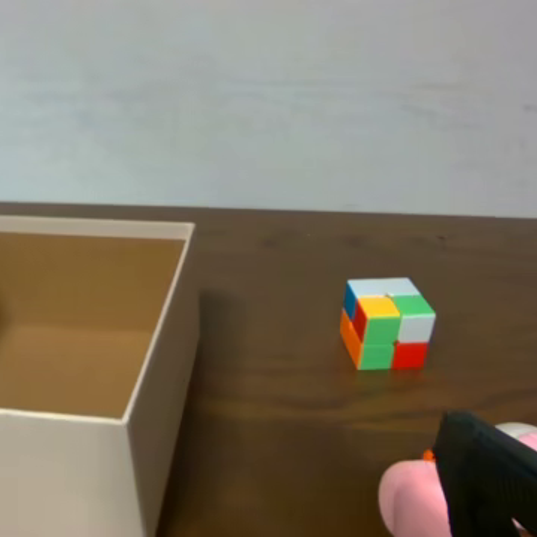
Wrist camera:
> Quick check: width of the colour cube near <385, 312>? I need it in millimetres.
64
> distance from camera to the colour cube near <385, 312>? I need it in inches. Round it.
13
